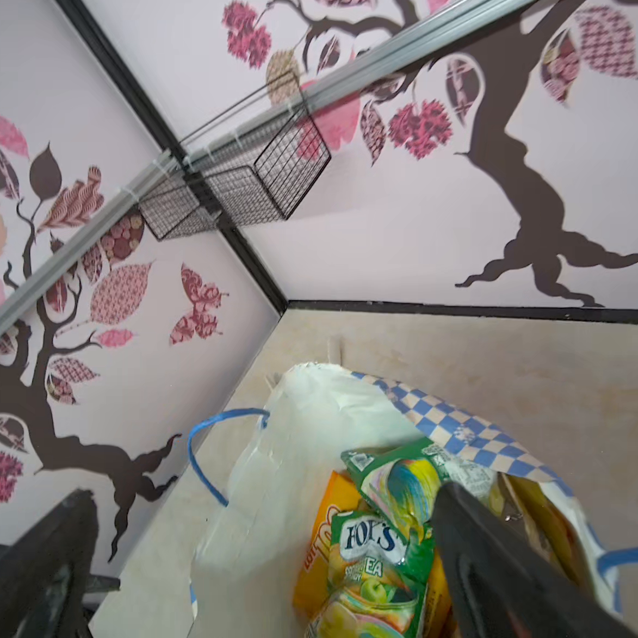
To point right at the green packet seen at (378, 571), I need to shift nine centimetres to the right and twenty-four centimetres down.
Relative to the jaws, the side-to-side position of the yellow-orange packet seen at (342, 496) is eight centimetres to the right.
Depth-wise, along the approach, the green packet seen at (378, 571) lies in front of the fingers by twelve centimetres.
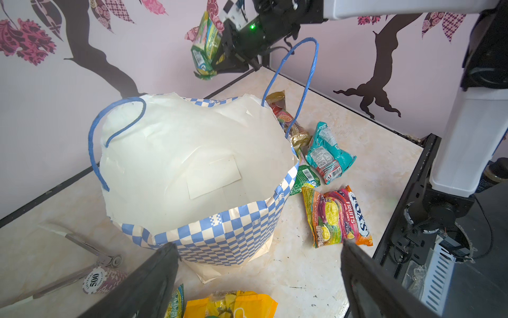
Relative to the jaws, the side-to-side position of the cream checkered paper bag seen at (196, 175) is fourteen centimetres to the left.
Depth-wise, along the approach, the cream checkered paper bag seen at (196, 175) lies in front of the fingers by thirty centimetres.
